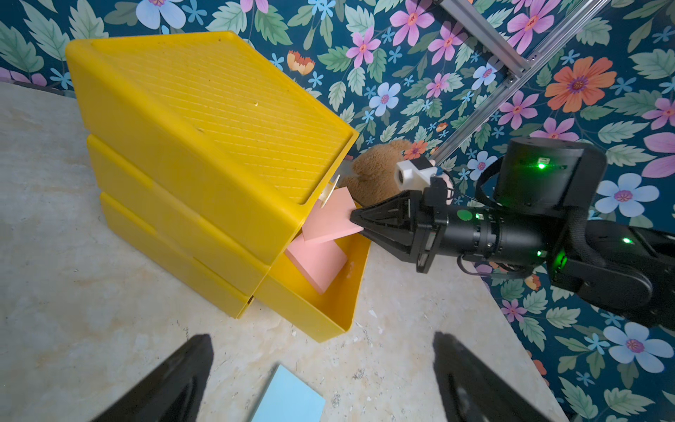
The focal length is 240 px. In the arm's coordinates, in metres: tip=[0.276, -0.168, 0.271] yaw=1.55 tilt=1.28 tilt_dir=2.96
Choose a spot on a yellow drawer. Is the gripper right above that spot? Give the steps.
Yellow drawer: at (132, 229)
Spot straight below the gripper: (215, 417)
Gap right in the picture ~ -0.149 m
Gap up in the picture ~ 0.150 m
Picture right, in the arm's axes = (cos(yaw), sin(yaw)) = (cos(1.55), sin(1.55)) = (0.021, 1.000)
Picture up, in the arm's axes = (-sin(yaw), cos(yaw)) = (-1.000, 0.021)
Move = gap right * picture right + gap up * picture up = -0.149 * (0.021, 1.000) + 0.150 * (-1.000, 0.021) = (-0.153, -0.146) m
Target = tip + move = (0.276, -0.168) + (-0.153, -0.146) = (0.123, -0.314) m
Length of the move = sqrt((-0.153)**2 + (-0.146)**2) = 0.211 m
Lined up (within 0.02 m)? 0.211 >= 0.02, so no
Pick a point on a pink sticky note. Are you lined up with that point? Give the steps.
Pink sticky note: at (320, 260)
Spot straight below the gripper: (215, 417)
Gap right in the picture ~ 0.077 m
Gap up in the picture ~ 0.158 m
Picture right, in the arm's axes = (cos(yaw), sin(yaw)) = (cos(1.55), sin(1.55)) = (0.021, 1.000)
Picture up, in the arm's axes = (-sin(yaw), cos(yaw)) = (-1.000, 0.021)
Move = gap right * picture right + gap up * picture up = 0.077 * (0.021, 1.000) + 0.158 * (-1.000, 0.021) = (-0.156, 0.080) m
Target = tip + move = (0.276, -0.168) + (-0.156, 0.080) = (0.120, -0.088) m
Length of the move = sqrt((-0.156)**2 + 0.080**2) = 0.175 m
Lined up (within 0.02 m)? 0.175 >= 0.02, so no
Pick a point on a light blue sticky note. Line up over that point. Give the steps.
Light blue sticky note: at (289, 403)
Spot straight below the gripper: (215, 417)
Gap right in the picture ~ 0.082 m
Gap up in the picture ~ 0.016 m
Picture right, in the arm's axes = (cos(yaw), sin(yaw)) = (cos(1.55), sin(1.55)) = (0.021, 1.000)
Picture up, in the arm's axes = (-sin(yaw), cos(yaw)) = (-1.000, 0.021)
Move = gap right * picture right + gap up * picture up = 0.082 * (0.021, 1.000) + 0.016 * (-1.000, 0.021) = (-0.014, 0.082) m
Target = tip + move = (0.276, -0.168) + (-0.014, 0.082) = (0.262, -0.086) m
Length of the move = sqrt((-0.014)**2 + 0.082**2) = 0.083 m
Lined up to begin with (within 0.02 m)? 0.083 >= 0.02, so no
